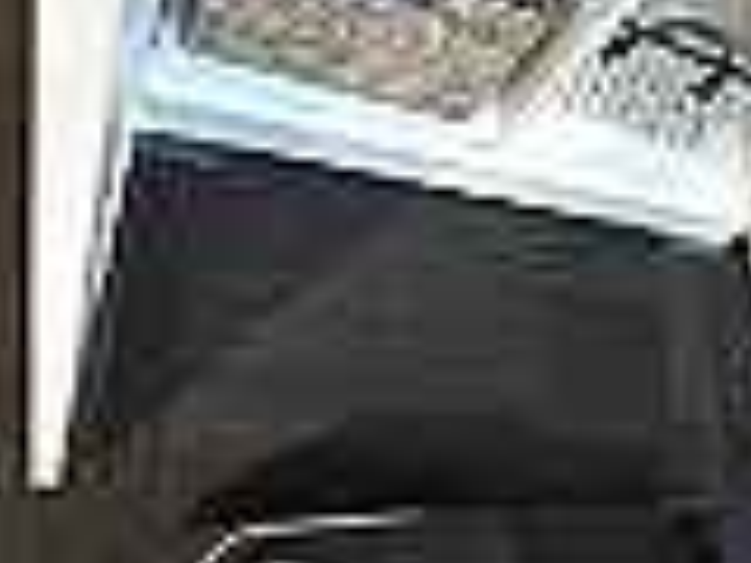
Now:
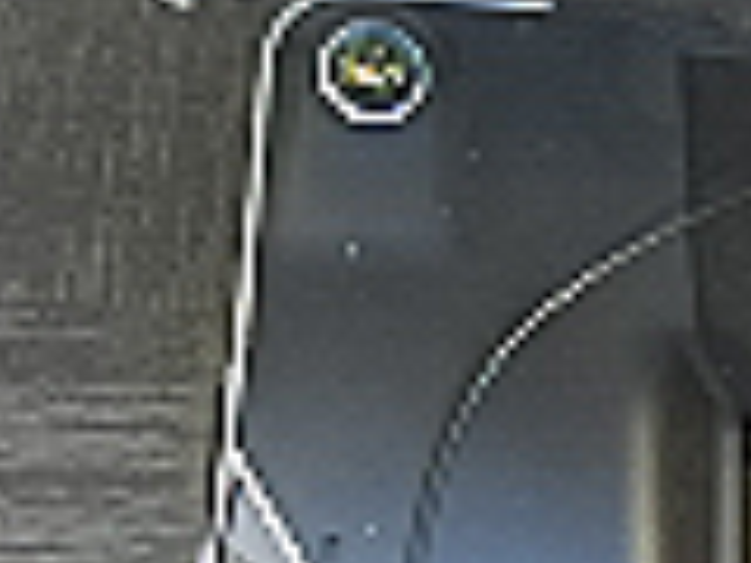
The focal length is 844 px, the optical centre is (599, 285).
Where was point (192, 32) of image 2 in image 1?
[48, 492]
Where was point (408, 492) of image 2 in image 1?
out of view
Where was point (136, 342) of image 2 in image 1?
out of view
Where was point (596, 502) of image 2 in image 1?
out of view
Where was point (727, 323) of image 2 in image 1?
out of view
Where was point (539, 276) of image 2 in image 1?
out of view
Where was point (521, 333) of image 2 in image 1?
out of view
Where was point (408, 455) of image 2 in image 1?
out of view
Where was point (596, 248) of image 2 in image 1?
out of view
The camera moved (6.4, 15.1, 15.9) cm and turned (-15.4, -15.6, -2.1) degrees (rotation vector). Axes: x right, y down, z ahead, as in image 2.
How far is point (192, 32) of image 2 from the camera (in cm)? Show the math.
Same point in image 1: (48, 492)
Lens distortion: small
Corrected for the turn = (48, 492) rotated by (15.4, 15.6, 2.1) degrees = (339, 236)
Disparity in y = 236 - 32 = 204 px
Pixels from centre = 236 - 285 = -49 px
Depth = (focal length × move down - pixels from centre × move ahead) / disparity = (844 × 15.1 - (-49) × 15.9) / 204 = (12744.4 - (-779.1)) / 204 = 13523.5 / 204 = 66.3 cm
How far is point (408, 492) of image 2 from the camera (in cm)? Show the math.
Same point in image 1: out of view, so can't triangulate
Depth by eye ≈ 38.3 cm
